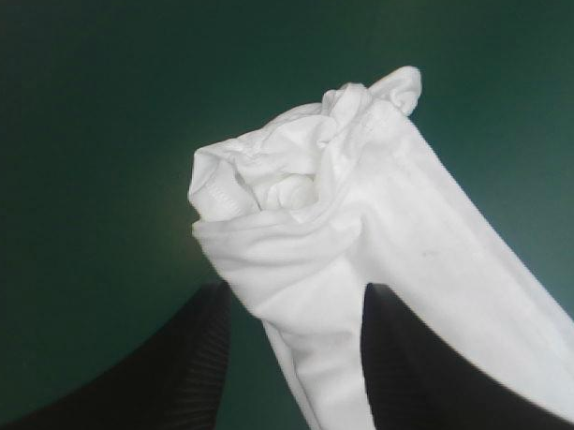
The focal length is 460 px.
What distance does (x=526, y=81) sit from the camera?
0.28m

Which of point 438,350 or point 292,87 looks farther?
point 292,87

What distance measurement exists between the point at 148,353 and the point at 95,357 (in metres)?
0.29

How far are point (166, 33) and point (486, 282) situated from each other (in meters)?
0.30

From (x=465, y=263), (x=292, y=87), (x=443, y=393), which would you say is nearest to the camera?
(x=443, y=393)

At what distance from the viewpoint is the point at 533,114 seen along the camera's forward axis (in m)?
0.28

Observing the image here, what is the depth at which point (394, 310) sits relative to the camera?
103 mm

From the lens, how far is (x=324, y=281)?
270 mm

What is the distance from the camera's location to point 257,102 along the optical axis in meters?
0.33

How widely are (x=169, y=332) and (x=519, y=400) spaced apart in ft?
0.20

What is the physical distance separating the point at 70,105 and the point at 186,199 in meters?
0.14

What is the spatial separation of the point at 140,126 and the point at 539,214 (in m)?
0.28

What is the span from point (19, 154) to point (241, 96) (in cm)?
20.3

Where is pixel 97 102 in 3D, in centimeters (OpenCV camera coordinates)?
(-15.5, -9.2, 37.9)

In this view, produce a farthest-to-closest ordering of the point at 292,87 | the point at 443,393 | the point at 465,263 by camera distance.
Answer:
the point at 292,87
the point at 465,263
the point at 443,393

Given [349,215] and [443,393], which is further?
[349,215]

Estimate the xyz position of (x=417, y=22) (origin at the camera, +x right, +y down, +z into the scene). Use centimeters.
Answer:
(8.7, -12.8, 30.5)

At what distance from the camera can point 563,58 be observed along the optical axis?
10.84 inches

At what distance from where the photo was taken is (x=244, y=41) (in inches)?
13.60

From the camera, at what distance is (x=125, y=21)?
384 millimetres

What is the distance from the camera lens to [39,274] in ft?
1.20

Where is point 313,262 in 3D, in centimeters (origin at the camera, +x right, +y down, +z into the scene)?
(1.5, 2.8, 26.9)
